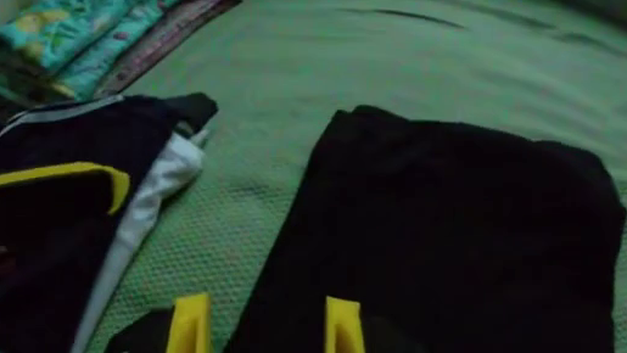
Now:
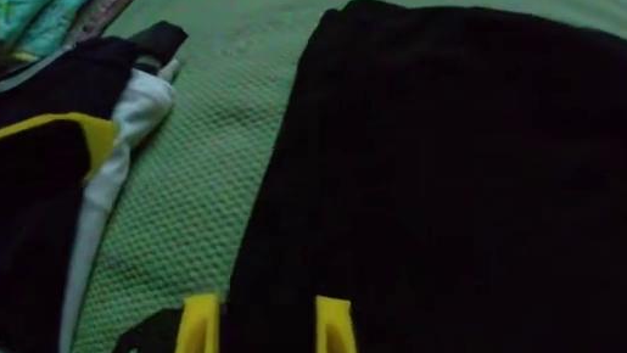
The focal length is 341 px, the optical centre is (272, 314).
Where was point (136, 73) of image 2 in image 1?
[174, 136]
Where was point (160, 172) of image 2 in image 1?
[184, 225]
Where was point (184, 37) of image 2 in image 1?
[215, 110]
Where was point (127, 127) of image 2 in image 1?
[162, 182]
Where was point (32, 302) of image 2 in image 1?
[50, 317]
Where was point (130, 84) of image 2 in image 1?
[169, 145]
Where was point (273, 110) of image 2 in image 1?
[286, 190]
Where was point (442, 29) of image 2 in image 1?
[428, 141]
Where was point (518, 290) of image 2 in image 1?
[464, 349]
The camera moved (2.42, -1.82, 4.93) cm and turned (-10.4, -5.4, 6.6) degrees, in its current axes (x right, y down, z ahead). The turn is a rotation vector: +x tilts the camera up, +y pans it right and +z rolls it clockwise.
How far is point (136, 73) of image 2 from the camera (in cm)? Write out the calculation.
In image 1: (174, 136)
Lens distortion: too large to triangulate
Depth ~ 25.4 cm
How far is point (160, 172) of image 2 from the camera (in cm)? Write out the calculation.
In image 1: (184, 225)
Lens distortion: too large to triangulate
Depth ~ 26.2 cm
